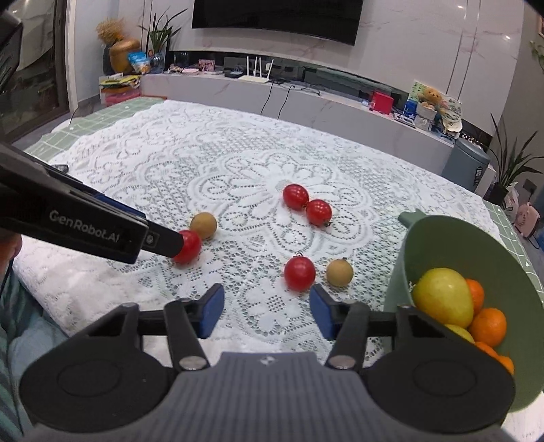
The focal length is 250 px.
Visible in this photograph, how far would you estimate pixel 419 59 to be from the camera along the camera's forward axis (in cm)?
118.1

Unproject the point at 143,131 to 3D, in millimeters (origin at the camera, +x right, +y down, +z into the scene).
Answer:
(-258, -200, 453)

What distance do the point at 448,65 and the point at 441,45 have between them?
0.498 feet

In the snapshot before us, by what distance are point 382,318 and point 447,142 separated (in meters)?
1.705

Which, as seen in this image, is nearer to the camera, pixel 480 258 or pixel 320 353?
pixel 320 353

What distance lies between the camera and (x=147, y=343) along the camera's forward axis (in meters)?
0.167

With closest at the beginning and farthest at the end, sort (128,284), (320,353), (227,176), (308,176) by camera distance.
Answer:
(320,353) < (128,284) < (227,176) < (308,176)

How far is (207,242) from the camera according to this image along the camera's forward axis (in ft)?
0.837

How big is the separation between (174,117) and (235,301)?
1.625 feet

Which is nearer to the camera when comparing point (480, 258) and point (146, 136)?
point (480, 258)

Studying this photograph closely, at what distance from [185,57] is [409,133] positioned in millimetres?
1905

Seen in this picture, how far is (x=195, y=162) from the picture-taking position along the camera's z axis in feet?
1.235

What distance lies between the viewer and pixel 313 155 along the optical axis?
448 mm

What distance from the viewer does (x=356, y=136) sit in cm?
145.9

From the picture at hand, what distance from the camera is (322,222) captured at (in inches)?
11.29

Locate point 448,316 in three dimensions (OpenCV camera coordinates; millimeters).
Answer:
(146, 70, 160)

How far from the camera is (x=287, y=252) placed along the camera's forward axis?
260 mm

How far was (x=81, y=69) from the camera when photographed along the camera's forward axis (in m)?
1.696

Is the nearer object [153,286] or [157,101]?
[153,286]

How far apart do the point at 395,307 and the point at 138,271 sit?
0.216m

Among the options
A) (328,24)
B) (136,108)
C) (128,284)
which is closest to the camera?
(128,284)

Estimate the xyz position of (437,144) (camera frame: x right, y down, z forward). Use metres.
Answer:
(1.049, -0.526, 1.268)

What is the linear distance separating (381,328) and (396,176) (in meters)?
0.439
